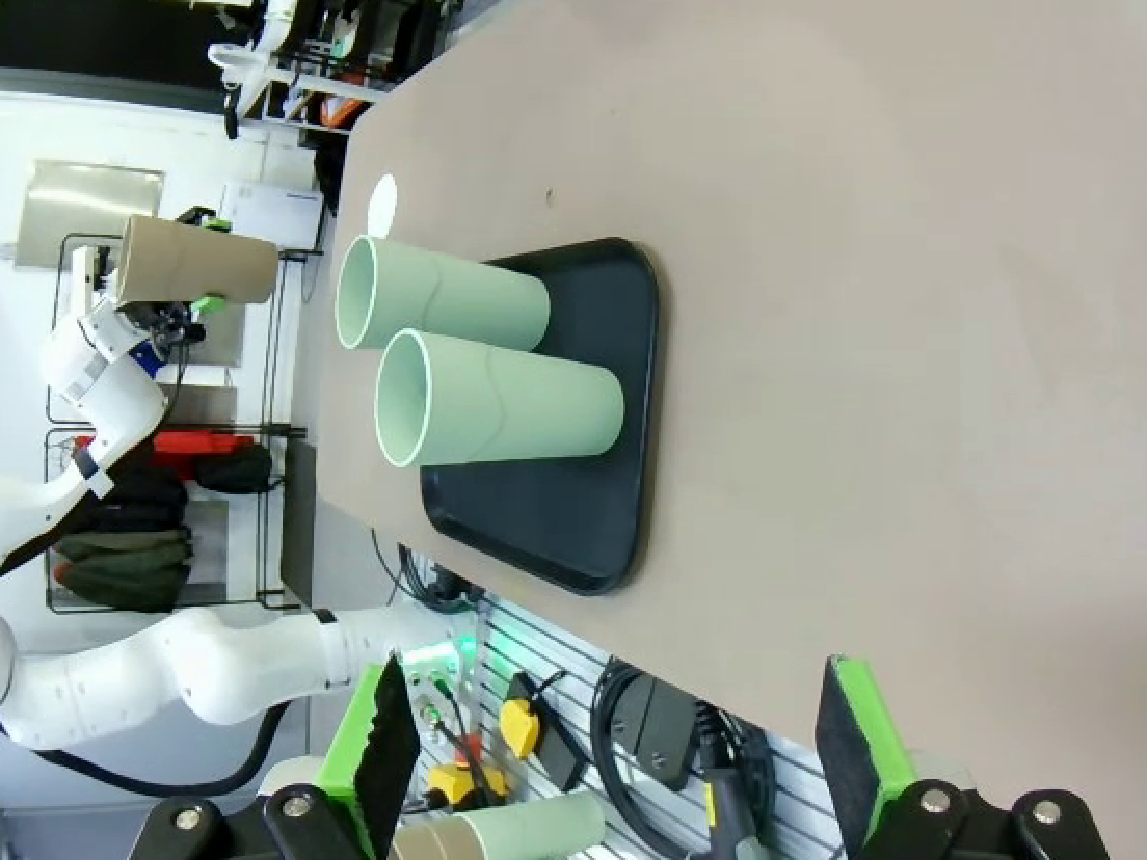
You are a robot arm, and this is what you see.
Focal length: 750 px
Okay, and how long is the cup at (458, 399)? It comes to about 173 mm.
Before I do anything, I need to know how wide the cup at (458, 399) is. roughly 73 mm
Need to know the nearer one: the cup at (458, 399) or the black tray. The cup is closer.
